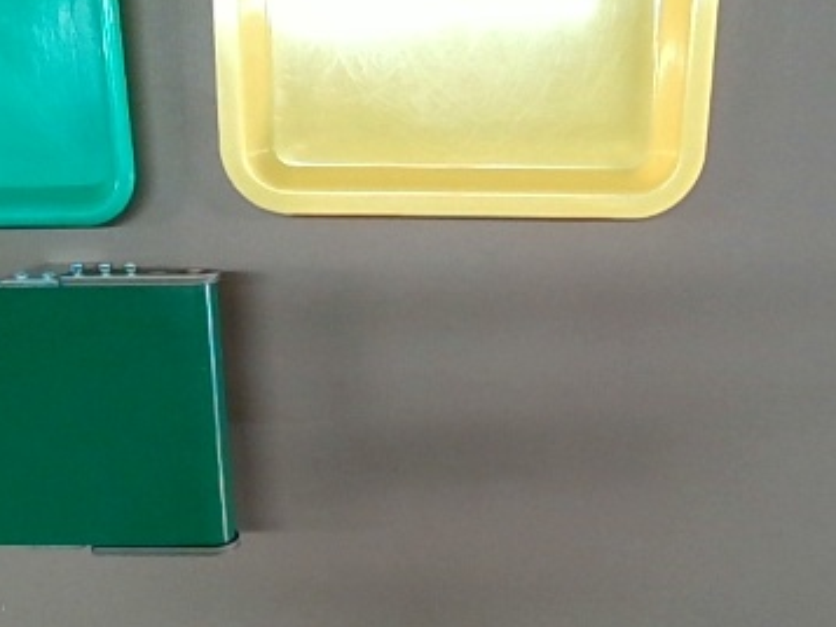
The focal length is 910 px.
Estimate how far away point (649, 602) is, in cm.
59.2
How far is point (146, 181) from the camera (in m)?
0.526
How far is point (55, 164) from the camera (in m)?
0.524
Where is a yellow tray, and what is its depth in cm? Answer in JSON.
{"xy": [471, 3], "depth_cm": 49.6}
